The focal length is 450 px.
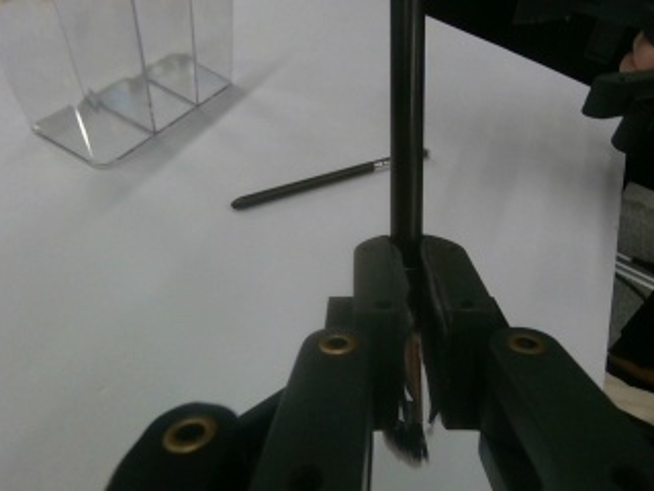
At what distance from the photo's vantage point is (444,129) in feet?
1.175

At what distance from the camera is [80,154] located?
0.273 m

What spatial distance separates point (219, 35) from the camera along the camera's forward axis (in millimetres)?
303

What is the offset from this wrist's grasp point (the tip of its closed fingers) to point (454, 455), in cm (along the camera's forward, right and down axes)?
(9.0, 4.1, 9.1)

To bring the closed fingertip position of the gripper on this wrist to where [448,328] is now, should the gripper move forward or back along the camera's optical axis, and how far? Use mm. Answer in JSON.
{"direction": "back", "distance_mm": 37}

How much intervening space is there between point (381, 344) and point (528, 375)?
25 mm

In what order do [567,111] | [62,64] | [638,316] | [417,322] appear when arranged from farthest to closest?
1. [638,316]
2. [567,111]
3. [62,64]
4. [417,322]

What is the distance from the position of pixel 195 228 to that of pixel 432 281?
19.5 centimetres

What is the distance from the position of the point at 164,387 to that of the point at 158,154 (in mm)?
152

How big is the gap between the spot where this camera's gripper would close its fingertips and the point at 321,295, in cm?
13.6

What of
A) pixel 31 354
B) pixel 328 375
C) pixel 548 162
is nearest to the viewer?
pixel 328 375

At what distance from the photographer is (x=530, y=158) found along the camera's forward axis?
0.356 m

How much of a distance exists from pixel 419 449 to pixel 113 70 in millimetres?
242

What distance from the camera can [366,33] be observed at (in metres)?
0.433

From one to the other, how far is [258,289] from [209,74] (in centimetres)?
16.6

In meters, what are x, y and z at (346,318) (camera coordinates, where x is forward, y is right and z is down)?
(0.088, 0.004, 0.014)

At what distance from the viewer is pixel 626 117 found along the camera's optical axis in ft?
0.885

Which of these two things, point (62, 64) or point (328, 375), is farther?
point (62, 64)

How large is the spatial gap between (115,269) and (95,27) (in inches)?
4.60

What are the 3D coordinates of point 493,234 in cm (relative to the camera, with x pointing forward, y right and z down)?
(29.5, 11.4, -0.8)

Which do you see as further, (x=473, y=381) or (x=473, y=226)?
(x=473, y=226)

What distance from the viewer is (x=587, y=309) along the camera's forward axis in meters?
0.269

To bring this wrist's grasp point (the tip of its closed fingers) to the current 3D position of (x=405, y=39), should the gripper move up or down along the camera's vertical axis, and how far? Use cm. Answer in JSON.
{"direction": "up", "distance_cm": 5.0}

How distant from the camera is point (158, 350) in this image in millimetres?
212

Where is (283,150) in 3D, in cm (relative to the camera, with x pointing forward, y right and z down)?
(31.1, -3.0, -6.6)

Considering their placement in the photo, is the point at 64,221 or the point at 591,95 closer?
the point at 591,95

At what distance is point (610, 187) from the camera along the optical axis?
1.156 ft
